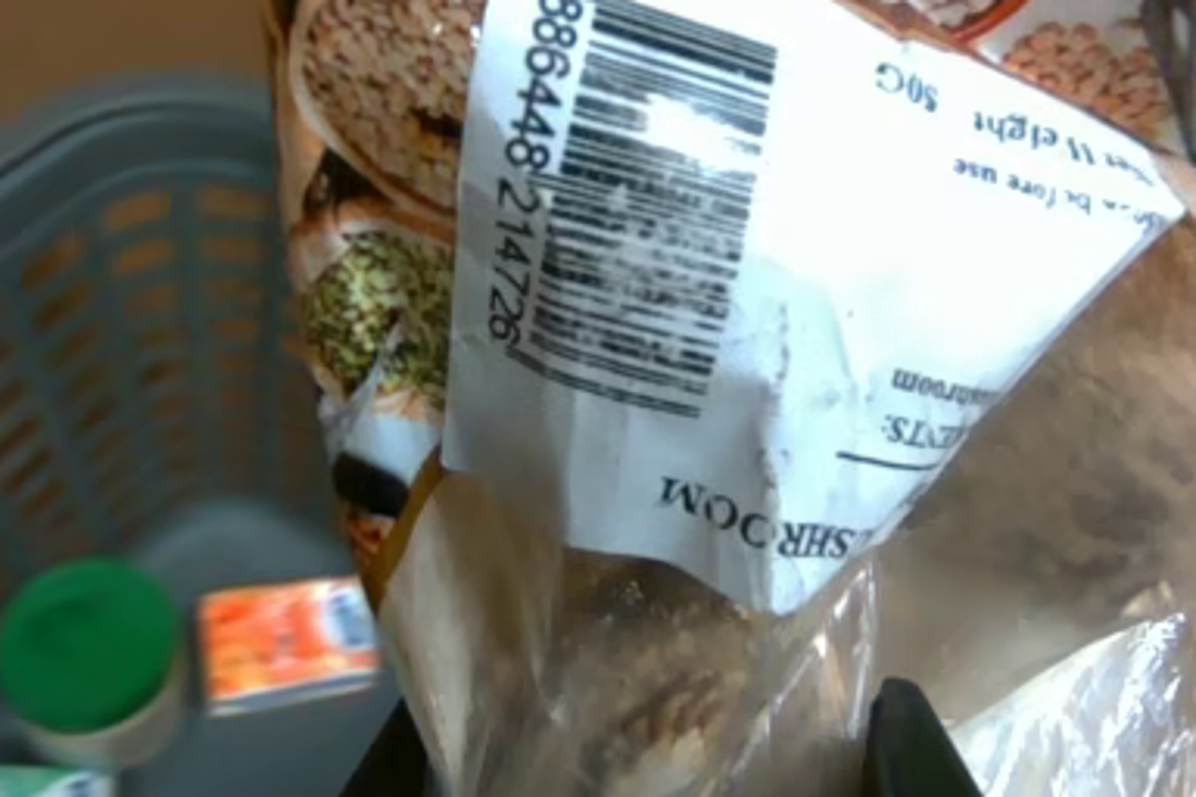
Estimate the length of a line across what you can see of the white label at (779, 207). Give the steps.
Real size ≈ 4.3 cm
Edge pixels: (628, 553), (862, 19)
Size in pixels = √((862 − 628)² + (553 − 19)²) = 583 px
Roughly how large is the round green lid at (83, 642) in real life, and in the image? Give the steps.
Real size ≈ 6.7 cm
Edge pixels: (37, 581), (134, 710)
Size in pixels = √((134 − 37)² + (710 − 581)²) = 161 px
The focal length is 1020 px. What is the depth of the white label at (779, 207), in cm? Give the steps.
Depth = focal length × real size / size in pixels = 1020 × 4.3 / 583 = 7.5 cm
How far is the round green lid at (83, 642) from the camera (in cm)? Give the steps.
Depth = focal length × real size / size in pixels = 1020 × 6.7 / 161 = 42.4 cm
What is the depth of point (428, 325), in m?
0.071
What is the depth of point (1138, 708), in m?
0.105
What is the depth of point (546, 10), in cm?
6.7
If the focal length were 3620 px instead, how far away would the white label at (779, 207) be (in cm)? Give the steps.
Depth = focal length × real size / size in pixels = 3620 × 4.3 / 583 = 26.7 cm
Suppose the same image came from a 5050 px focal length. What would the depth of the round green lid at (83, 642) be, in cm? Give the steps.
Depth = focal length × real size / size in pixels = 5050 × 6.7 / 161 = 210.2 cm
